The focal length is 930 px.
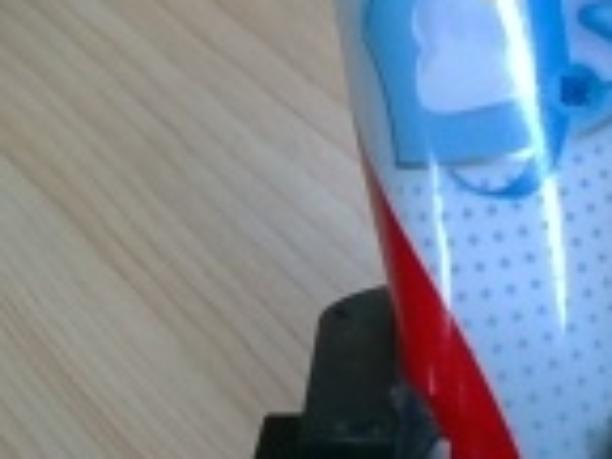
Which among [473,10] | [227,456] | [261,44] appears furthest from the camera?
[261,44]

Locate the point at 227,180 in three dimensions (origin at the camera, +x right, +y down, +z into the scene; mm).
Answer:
(-20, -13, 255)

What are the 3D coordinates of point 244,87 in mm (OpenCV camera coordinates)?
(-16, -40, 268)

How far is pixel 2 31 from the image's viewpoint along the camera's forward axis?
306 mm

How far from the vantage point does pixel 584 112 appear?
0.08 meters

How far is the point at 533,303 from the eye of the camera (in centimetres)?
7.6

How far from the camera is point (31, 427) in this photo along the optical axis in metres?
0.24

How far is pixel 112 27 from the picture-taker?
0.963ft

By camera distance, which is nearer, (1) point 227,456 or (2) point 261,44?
(1) point 227,456

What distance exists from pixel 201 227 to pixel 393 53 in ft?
0.58

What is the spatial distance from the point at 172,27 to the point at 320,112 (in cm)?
6.0

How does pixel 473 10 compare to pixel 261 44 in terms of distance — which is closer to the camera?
pixel 473 10

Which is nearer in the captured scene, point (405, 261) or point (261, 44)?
point (405, 261)

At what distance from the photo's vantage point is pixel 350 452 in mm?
72

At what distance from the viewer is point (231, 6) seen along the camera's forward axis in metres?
0.28

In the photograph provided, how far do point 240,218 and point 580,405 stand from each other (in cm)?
17.8

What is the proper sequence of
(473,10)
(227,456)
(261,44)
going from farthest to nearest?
(261,44)
(227,456)
(473,10)

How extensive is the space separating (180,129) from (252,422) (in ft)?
0.30

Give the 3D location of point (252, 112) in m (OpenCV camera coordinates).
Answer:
(-0.014, -0.032, 0.263)

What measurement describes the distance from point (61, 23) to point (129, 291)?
0.10m

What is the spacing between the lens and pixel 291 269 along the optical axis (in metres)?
0.24

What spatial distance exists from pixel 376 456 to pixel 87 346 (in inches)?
7.17

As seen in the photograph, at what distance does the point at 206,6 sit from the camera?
286mm
